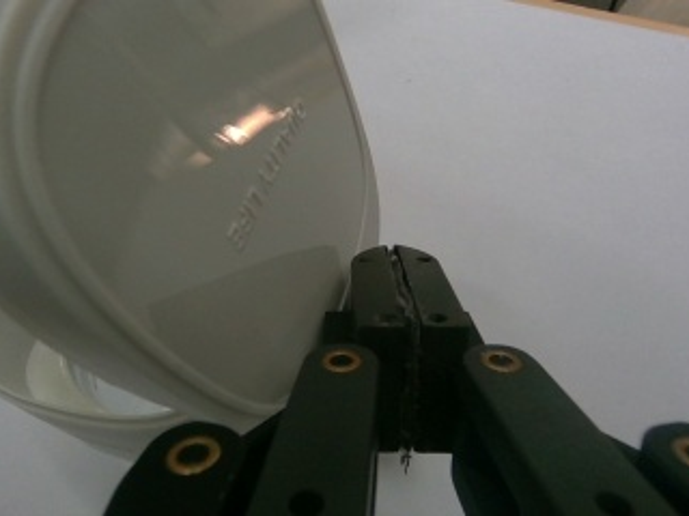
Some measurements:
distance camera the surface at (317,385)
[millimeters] 68 millimeters
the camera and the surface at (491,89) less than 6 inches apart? no
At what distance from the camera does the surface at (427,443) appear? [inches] 3.3 inches
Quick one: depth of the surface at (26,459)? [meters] 0.202 meters
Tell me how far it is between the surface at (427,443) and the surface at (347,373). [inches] 1.0 inches
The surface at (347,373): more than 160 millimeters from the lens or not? no
